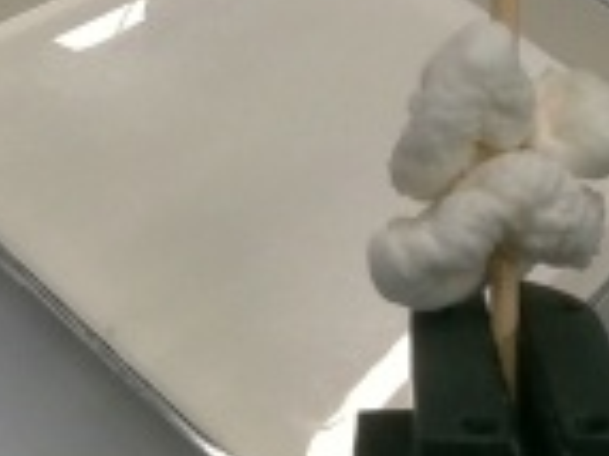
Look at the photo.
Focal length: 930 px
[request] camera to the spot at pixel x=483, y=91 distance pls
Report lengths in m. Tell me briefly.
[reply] Close to 0.085 m.
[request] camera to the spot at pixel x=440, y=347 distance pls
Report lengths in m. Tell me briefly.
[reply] Maybe 0.090 m.
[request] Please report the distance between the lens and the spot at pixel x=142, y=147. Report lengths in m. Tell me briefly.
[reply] Its depth is about 0.202 m.
